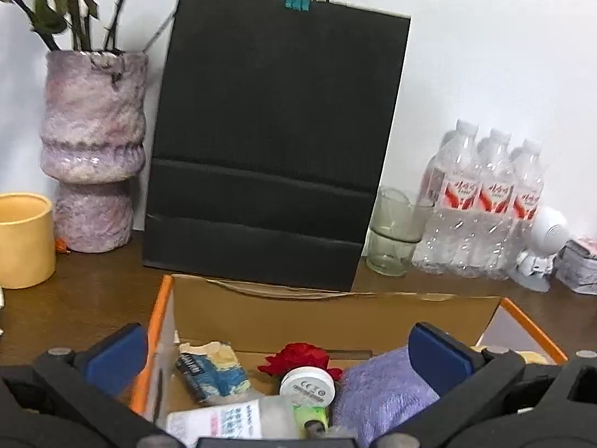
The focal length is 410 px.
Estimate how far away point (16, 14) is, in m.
0.451
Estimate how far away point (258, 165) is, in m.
0.444
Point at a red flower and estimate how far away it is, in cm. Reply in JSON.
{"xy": [291, 357], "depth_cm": 29.9}
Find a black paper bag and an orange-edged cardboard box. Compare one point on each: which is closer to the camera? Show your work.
Black paper bag: at (273, 121), depth ≈ 42.9 cm
Orange-edged cardboard box: at (258, 317), depth ≈ 34.3 cm
Depths: 34.3 < 42.9
Closer: orange-edged cardboard box
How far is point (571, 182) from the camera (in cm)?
60.1
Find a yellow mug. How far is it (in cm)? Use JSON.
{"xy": [11, 240], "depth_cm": 34.7}
